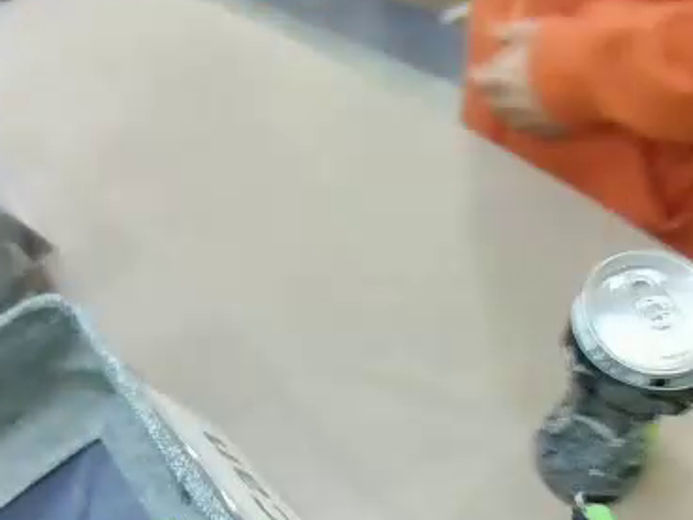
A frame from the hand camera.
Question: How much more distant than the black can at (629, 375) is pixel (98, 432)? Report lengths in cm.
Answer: About 13.8 cm.

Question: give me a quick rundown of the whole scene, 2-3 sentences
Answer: A blurry view of a pale, mostly bare surface, with a drink can with a silver top at the right edge. A grey fabric container is partly in view at the lower left, and something bright orange with a hand against it is at the upper right.

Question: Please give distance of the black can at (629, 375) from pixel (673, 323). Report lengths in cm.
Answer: About 2.8 cm.

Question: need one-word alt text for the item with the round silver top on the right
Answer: Can

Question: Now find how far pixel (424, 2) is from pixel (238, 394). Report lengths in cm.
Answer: About 263.5 cm.

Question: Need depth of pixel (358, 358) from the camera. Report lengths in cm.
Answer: About 38.5 cm.

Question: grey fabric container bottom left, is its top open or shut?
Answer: Open

